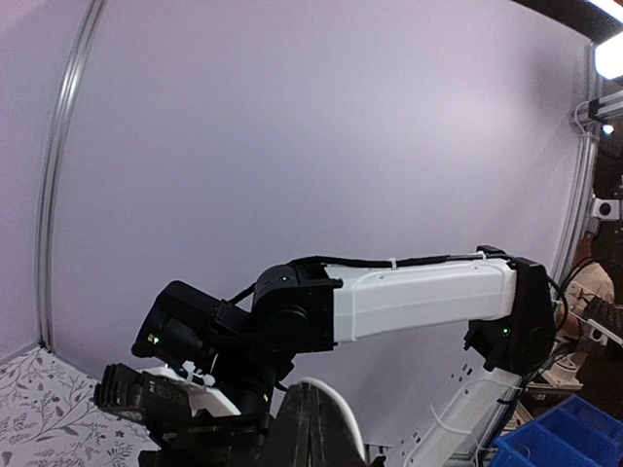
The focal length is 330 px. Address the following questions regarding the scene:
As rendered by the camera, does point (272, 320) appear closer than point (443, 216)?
Yes

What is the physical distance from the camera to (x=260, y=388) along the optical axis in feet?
0.785

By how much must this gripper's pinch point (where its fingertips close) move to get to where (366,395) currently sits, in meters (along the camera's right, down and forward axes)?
(0.107, 0.258, 0.465)

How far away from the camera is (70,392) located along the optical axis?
0.471 m

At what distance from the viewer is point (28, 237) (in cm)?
53.6

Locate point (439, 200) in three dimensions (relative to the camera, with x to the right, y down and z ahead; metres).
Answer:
(0.214, -0.046, 0.514)

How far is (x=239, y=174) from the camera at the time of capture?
0.537 m

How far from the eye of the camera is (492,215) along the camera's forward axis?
50.7 centimetres

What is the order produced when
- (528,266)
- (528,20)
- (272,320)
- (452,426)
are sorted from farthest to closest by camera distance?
1. (528,20)
2. (452,426)
3. (528,266)
4. (272,320)

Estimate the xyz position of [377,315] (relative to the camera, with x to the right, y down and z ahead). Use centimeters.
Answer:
(5.5, 6.9, 25.4)

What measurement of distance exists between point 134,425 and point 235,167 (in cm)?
49.5

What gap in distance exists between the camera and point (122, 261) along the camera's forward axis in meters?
0.572

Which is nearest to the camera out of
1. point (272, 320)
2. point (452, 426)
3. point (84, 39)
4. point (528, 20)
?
point (272, 320)

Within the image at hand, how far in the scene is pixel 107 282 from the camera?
0.580 meters

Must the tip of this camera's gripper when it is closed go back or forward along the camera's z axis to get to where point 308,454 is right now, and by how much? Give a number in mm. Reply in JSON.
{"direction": "back", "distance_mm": 34}

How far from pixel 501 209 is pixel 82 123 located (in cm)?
82.5

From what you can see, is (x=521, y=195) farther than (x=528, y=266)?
Yes

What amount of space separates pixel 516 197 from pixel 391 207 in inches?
9.07

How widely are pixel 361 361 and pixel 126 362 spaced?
1.596 feet

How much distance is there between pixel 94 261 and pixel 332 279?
0.559 metres

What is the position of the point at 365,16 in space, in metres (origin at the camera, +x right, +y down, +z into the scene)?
(0.100, -0.373, 0.495)

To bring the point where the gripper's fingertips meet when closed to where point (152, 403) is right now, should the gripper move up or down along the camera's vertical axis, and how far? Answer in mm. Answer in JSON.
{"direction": "down", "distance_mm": 36}

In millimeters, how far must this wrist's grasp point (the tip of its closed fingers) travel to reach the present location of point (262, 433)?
112

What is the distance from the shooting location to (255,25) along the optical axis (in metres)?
0.512

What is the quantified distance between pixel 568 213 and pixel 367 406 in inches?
20.65

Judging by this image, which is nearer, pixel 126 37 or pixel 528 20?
pixel 528 20

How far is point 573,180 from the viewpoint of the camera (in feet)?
1.585
